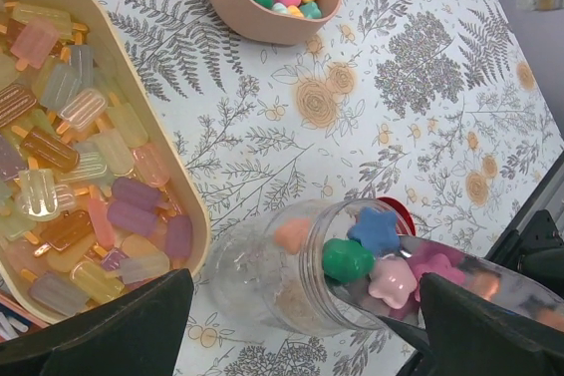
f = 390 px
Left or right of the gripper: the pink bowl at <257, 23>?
left

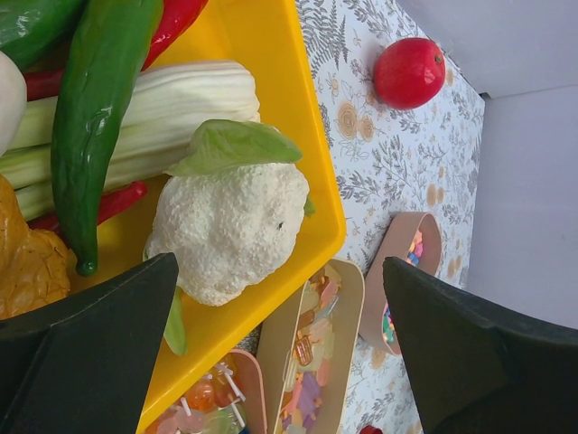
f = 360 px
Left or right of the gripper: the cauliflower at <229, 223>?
left

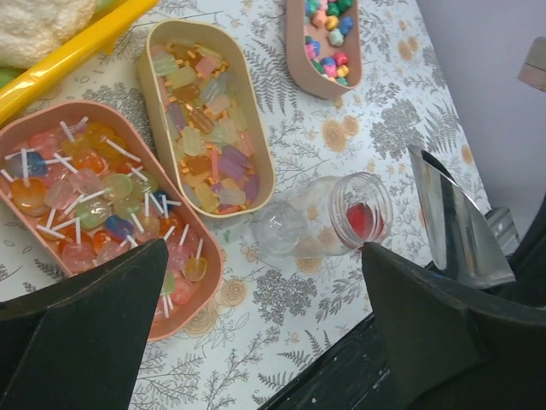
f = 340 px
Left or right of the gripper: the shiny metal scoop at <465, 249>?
right

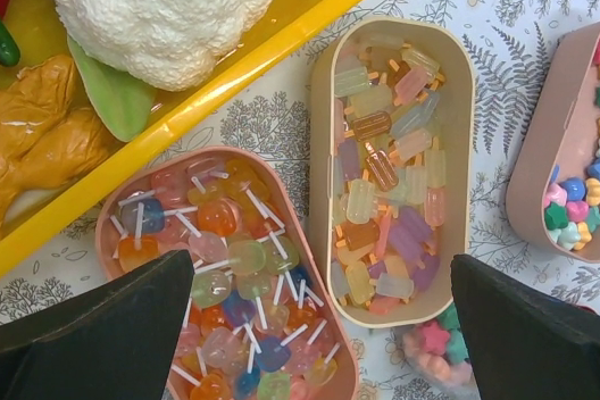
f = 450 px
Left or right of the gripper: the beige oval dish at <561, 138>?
right

